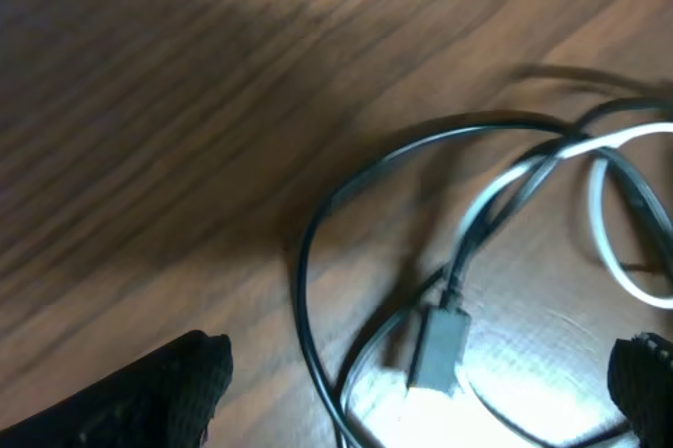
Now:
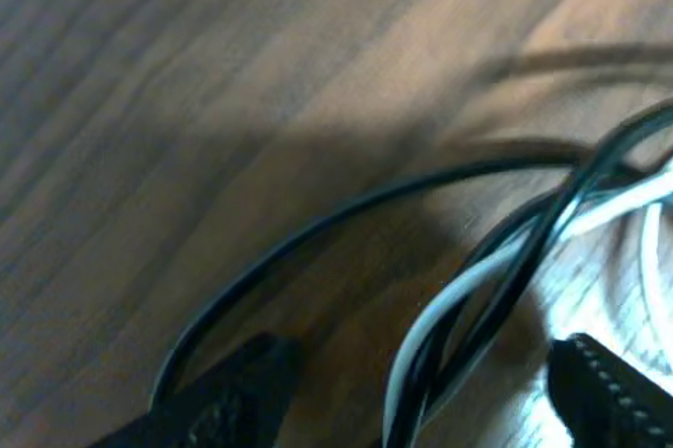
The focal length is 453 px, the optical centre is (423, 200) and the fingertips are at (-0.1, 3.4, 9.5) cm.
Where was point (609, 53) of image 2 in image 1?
[587, 73]
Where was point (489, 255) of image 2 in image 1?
[513, 170]
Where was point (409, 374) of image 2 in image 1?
[474, 219]
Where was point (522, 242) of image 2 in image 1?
[535, 162]
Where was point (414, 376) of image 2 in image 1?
[476, 222]
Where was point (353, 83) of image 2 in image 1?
[445, 62]
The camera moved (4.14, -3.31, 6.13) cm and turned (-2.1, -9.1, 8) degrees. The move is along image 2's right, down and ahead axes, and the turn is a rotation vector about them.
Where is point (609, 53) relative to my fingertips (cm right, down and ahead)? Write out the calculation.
In image 1: (587, 73)
Lens distortion: small
With the camera's turn undone = (587, 73) rotated by (2.1, 9.1, -8) degrees = (654, 16)
Parallax in x = 654 - 609 = 45 px
Pixels from centre = 654 - 423 = 231 px
Depth = (focal length * move right - pixels from centre * move ahead) / parallax = (453 * 4.14 - 231 * 6.13) / 45 = (1875.42 - 1416.03) / 45 = 459.39 / 45 = 10.2 cm
Right of the camera = (x - centre x) * depth / focal length = (609 - 423) * 10.2 / 453 = 4.2 cm
Down from the camera = (y - centre y) * depth / focal length = (53 - 200) * 10.2 / 453 = -3.3 cm
Offset = (right, down, depth) - fingertips = (4.2, -3.3, 10.2) - (-0.1, 3.4, 9.5) = (4.3, -6.7, 0.7) cm
Between the fingers? no
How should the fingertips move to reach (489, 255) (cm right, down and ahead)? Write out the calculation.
In image 1: (513, 170)
Lens distortion: small
With the camera's turn undone = (513, 170) rotated by (2.1, 9.1, -8) degrees = (585, 134)
Parallax in y = 134 - 255 = -121 px
Pixels from centre = 134 - 200 = -66 px
Depth = (focal length * move down - pixels from centre * move ahead) / parallax = (453 * (-3.31) - (-66) * 6.13) / (-121) = (-1499.43 - (-404.58)) / (-121) = -1094.85 / (-121) = 9.0 cm
Right of the camera = (x - centre x) * depth / focal length = (489 - 423) * 9.0 / 453 = 1.3 cm
Down from the camera = (y - centre y) * depth / focal length = (255 - 200) * 9.0 / 453 = 1.1 cm
Offset = (right, down, depth) - fingertips = (1.3, 1.1, 9.0) - (-0.1, 3.4, 9.5) = (1.4, -2.3, -0.5) cm
Between the fingers? no
